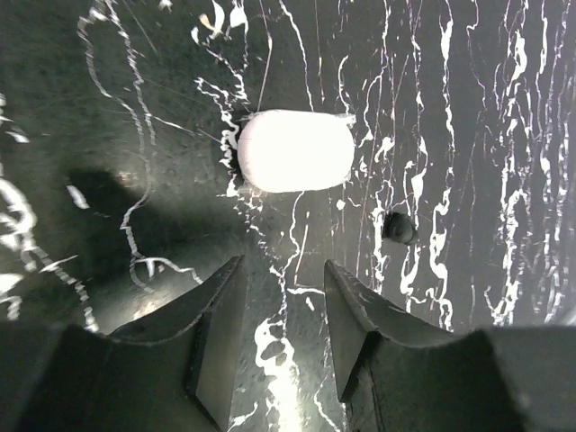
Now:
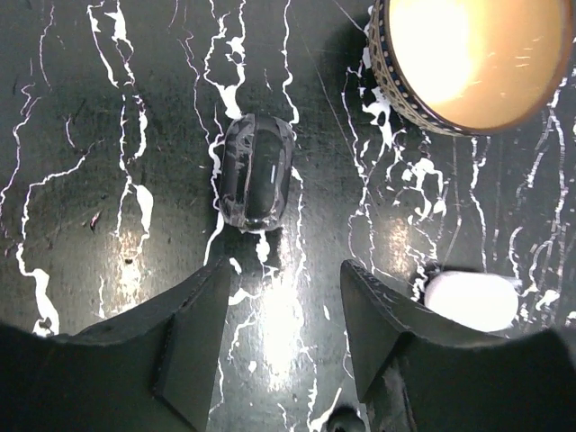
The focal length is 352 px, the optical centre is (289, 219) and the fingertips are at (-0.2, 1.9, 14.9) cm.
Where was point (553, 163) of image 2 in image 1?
out of view
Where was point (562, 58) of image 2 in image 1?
out of view
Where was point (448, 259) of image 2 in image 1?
[263, 98]
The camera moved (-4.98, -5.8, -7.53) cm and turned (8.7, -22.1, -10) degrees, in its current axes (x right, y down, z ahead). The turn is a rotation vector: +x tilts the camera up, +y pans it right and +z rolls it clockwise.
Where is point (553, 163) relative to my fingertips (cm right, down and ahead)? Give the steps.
In image 1: out of view, so can't triangulate
Estimated depth ≈ 26.4 cm
Right of the camera ≈ 20.1 cm
Down from the camera ≈ -4.3 cm
Offset = (right, down, depth) − fingertips = (20.1, -4.3, 26.4) − (-0.2, 1.9, 14.9) = (20.3, -6.2, 11.5) cm
Between the fingers? no
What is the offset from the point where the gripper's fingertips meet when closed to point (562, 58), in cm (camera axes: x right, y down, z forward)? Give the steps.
In image 1: out of view, so can't triangulate
Estimated depth ≈ 18.8 cm
Right of the camera ≈ 14.8 cm
Down from the camera ≈ -8.7 cm
Offset = (right, down, depth) − fingertips = (14.8, -8.7, 18.8) − (-0.2, 1.9, 14.9) = (15.0, -10.6, 3.9) cm
Between the fingers? no
